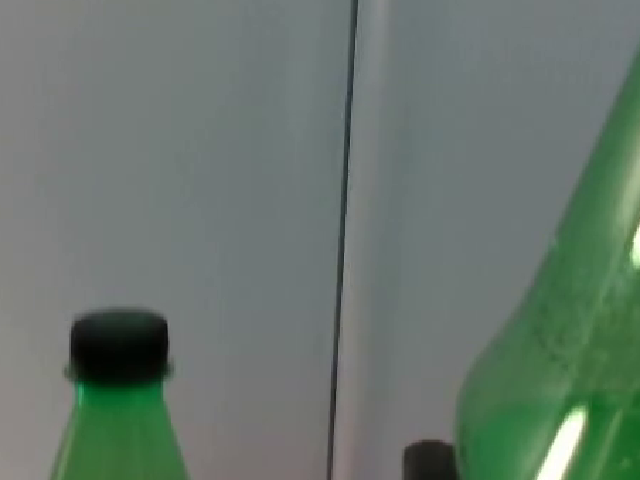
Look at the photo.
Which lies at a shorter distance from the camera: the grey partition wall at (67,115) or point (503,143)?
Point (503,143).
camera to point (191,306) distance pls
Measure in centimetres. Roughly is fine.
49 centimetres.
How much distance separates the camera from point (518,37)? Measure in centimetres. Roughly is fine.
40 centimetres.
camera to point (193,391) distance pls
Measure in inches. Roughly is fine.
20 inches.
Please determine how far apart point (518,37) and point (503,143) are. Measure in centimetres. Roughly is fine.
5 centimetres.
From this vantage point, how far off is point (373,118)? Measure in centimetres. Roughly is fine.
43 centimetres.
